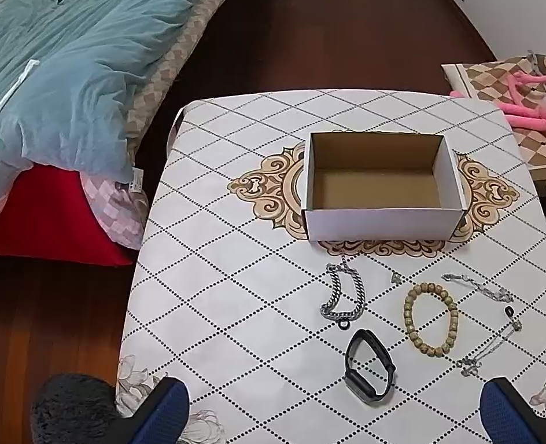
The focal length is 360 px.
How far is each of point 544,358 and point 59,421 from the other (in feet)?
1.850

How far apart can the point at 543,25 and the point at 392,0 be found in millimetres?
1153

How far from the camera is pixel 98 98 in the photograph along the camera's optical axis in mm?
528

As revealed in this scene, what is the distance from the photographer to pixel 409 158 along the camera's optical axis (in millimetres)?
447

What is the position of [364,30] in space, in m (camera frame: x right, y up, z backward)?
(0.401, 0.954, -1.524)

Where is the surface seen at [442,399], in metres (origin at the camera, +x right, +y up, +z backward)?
(0.174, -0.183, -0.306)

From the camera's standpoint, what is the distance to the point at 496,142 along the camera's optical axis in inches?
18.80

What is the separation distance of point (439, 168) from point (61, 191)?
654 millimetres

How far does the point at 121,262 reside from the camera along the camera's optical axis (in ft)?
2.516

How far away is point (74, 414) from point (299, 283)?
0.305m

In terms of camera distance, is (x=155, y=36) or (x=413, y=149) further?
(x=155, y=36)

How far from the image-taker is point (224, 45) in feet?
5.236

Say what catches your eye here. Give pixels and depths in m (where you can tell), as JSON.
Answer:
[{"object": "wooden bead bracelet", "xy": [431, 312]}, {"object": "table", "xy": [238, 323], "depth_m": 0.391}, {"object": "small ring", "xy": [395, 278]}, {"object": "empty open cardboard box", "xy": [379, 184], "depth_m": 0.459}, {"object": "black wristband", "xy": [369, 367], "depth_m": 0.340}, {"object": "chunky silver chain bracelet", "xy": [345, 294]}]

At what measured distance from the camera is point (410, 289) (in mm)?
378

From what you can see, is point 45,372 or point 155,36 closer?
point 155,36

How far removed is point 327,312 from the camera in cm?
37.8

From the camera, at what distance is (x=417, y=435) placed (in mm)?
291

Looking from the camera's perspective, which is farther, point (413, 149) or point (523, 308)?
point (413, 149)
